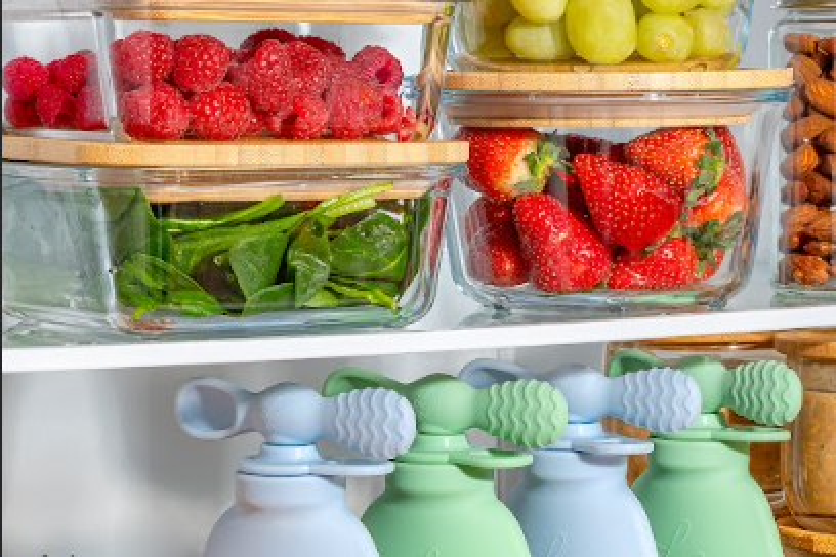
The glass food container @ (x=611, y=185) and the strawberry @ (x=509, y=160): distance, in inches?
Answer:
Close to 1.6 inches.
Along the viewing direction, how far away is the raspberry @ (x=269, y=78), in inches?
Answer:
Looks like 42.7 inches.
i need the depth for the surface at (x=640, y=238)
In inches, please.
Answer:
About 46.3 inches.
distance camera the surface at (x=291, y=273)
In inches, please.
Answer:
Approximately 43.5 inches.
